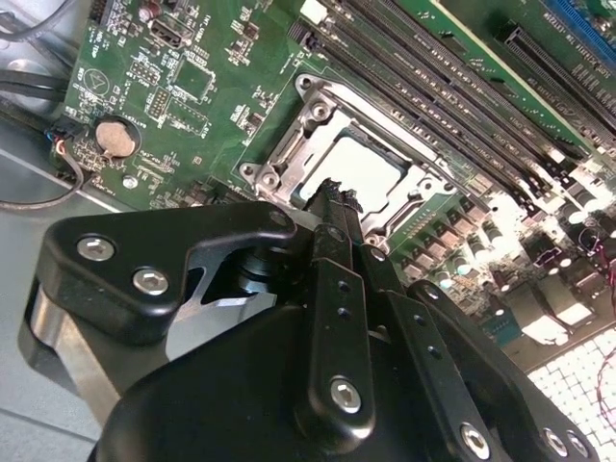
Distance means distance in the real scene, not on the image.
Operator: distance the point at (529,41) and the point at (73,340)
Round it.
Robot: around 19 centimetres
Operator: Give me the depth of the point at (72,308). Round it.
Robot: around 7 centimetres
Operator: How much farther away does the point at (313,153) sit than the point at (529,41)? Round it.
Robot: around 4 centimetres
